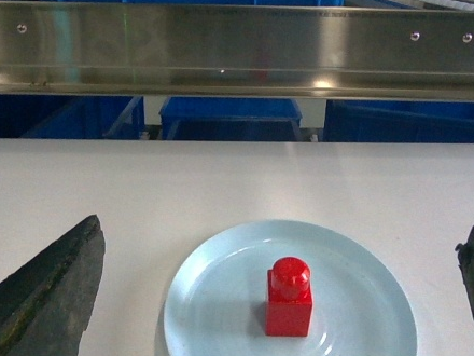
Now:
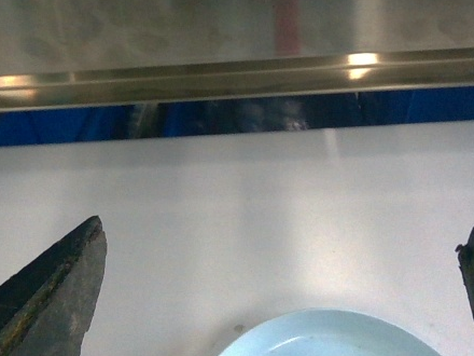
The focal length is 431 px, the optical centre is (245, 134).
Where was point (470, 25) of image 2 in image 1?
[372, 57]
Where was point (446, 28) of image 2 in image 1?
[358, 58]
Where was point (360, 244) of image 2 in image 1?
[307, 201]
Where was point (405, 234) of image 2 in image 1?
[338, 197]
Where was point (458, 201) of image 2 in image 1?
[375, 182]
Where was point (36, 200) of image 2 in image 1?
[71, 169]
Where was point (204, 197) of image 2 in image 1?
[198, 173]
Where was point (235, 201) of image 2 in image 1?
[220, 175]
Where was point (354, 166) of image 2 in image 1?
[306, 161]
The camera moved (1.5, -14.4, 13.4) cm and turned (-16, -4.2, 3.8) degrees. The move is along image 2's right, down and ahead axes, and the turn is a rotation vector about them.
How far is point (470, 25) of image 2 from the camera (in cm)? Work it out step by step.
Match in image 1: (372, 57)
Lens distortion: small
Without the rotation = (372, 57) rotated by (16, 4.2, -3.8) degrees = (412, -92)
Shift in y = -92 - 25 = -117 px
Pixels from centre = -92 - 134 = -226 px
Depth = (focal length * move down - pixels from centre * move ahead) / shift = (431 * (-14.4) - (-226) * 13.4) / (-117) = (-6206.4 - (-3028.4)) / (-117) = -3178 / (-117) = 27.2 cm
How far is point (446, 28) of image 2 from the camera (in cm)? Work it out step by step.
Match in image 1: (358, 58)
Lens distortion: small
Without the rotation = (358, 58) rotated by (16, 4.2, -3.8) degrees = (396, -90)
Shift in y = -90 - 28 = -118 px
Pixels from centre = -90 - 134 = -224 px
Depth = (focal length * move down - pixels from centre * move ahead) / shift = (431 * (-14.4) - (-224) * 13.4) / (-118) = (-6206.4 - (-3001.6)) / (-118) = -3204.8 / (-118) = 27.2 cm
